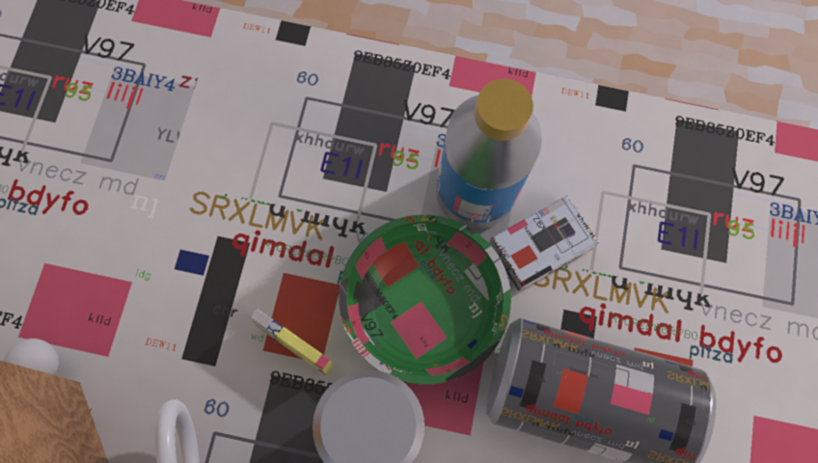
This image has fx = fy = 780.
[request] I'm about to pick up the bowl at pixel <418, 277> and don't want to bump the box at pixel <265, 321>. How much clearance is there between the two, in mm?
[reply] 17
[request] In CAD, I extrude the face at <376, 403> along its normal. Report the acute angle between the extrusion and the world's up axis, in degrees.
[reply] 0
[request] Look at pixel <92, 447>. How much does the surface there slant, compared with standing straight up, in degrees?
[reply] 0
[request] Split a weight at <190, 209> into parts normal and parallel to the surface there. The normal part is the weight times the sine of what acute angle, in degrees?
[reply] 90
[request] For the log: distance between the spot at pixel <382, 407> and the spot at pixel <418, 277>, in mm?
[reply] 162
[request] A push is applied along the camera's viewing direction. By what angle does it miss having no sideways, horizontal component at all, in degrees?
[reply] 17
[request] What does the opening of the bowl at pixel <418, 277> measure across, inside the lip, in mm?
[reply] 99
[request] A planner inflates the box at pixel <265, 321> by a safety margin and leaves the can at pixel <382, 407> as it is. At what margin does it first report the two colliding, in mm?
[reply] 21
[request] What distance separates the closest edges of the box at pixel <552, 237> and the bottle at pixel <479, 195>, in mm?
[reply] 9
